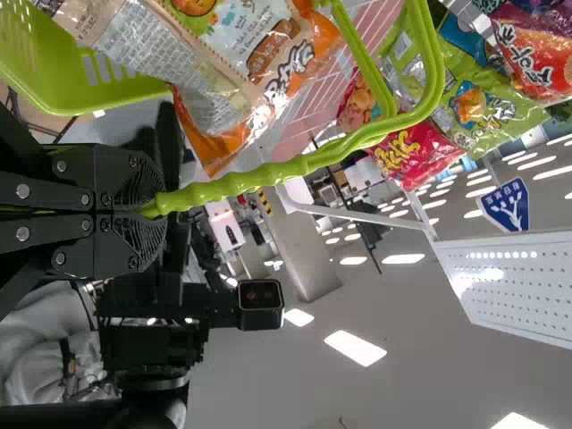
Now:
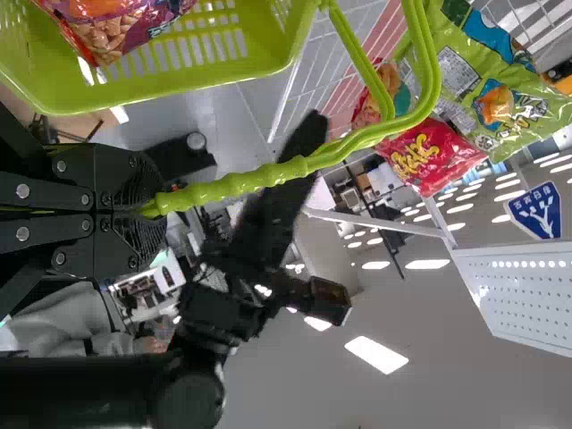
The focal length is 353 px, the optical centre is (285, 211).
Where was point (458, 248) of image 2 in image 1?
[439, 240]
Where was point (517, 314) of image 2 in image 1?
[493, 302]
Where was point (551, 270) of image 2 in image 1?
[524, 260]
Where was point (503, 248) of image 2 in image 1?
[481, 240]
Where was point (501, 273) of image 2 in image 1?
[478, 263]
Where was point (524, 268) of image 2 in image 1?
[499, 259]
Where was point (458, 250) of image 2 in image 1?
[438, 242]
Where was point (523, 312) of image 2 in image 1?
[498, 300]
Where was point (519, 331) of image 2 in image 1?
[495, 318]
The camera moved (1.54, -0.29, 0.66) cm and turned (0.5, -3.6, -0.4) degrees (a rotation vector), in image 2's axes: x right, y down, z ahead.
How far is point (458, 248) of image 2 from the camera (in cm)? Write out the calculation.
Match in image 1: (439, 240)
Lens distortion: small
Without the rotation = (439, 240) rotated by (-0.5, 3.6, 0.4) degrees = (466, 245)
Disparity in x = 466 - 458 = 8 px, too small to triangulate
Depth ≈ 62.3 cm
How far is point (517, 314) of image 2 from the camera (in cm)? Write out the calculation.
Match in image 1: (493, 302)
Lens distortion: small
Without the rotation = (493, 302) rotated by (-0.5, 3.6, 0.4) degrees = (524, 311)
Disparity in x = 524 - 517 = 7 px, too small to triangulate
Depth ≈ 55.9 cm
